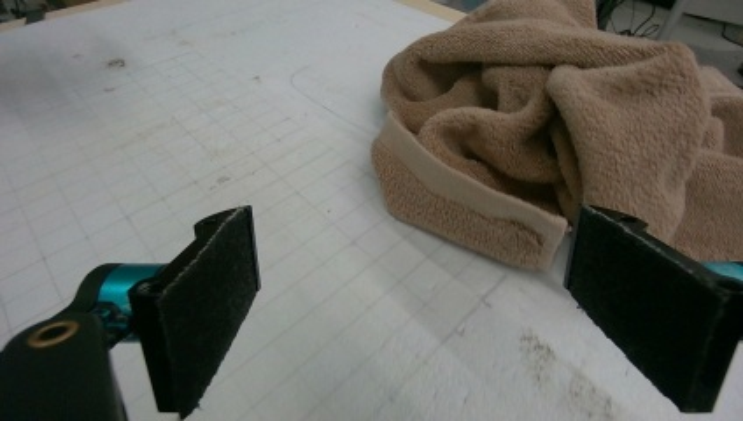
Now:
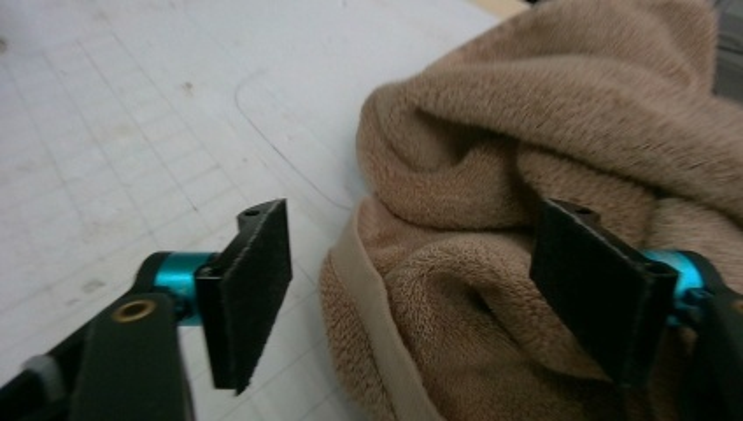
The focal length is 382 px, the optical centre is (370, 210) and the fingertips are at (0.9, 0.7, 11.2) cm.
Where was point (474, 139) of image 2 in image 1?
[455, 77]
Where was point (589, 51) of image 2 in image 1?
[518, 18]
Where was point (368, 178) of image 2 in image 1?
[392, 107]
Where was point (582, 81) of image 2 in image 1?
[510, 24]
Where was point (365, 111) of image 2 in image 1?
[385, 73]
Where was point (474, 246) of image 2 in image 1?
[460, 109]
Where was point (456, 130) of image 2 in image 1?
[444, 78]
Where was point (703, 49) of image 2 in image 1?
[587, 17]
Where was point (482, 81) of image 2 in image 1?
[457, 33]
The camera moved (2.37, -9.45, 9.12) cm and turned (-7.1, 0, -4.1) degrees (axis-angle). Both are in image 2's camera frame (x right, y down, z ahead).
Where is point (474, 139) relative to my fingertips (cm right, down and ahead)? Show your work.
In image 1: (455, 77)
Lens distortion: small
Without the rotation = (455, 77) rotated by (7.1, 0, 4.1) degrees = (471, 28)
Parallax in y = 28 - 139 = -111 px
Pixels from centre = 28 - 210 = -182 px
Depth = (focal length × move down - pixels from centre × move ahead) / parallax = (382 × (-9.45) - (-182) × 9.12) / (-111) = (-3609.9 - (-1659.84)) / (-111) = -1950.06 / (-111) = 17.6 cm
Right of the camera = (x - centre x) × depth / focal length = (474 - 370) × 17.6 / 382 = 4.8 cm
Down from the camera = (y - centre y) × depth / focal length = (139 - 210) × 17.6 / 382 = -3.3 cm
From the fingertips = (right, down, depth) - fingertips = (4.8, -3.3, 17.6) - (0.9, 0.7, 11.2) = (3.9, -4.0, 6.4) cm
Between the fingers? no
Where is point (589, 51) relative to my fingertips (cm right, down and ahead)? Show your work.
In image 1: (518, 18)
Lens distortion: small
Without the rotation = (518, 18) rotated by (7.1, 0, 4.1) degrees = (545, -33)
Parallax in y = -33 - 51 = -84 px
Pixels from centre = -33 - 210 = -243 px
Depth = (focal length × move down - pixels from centre × move ahead) / parallax = (382 × (-9.45) - (-243) × 9.12) / (-84) = (-3609.9 - (-2216.16)) / (-84) = -1393.74 / (-84) = 16.6 cm
Right of the camera = (x - centre x) × depth / focal length = (589 - 370) × 16.6 / 382 = 9.5 cm
Down from the camera = (y - centre y) × depth / focal length = (51 - 210) × 16.6 / 382 = -6.9 cm
From the fingertips = (right, down, depth) - fingertips = (9.5, -6.9, 16.6) - (0.9, 0.7, 11.2) = (8.6, -7.6, 5.4) cm
Between the fingers? no
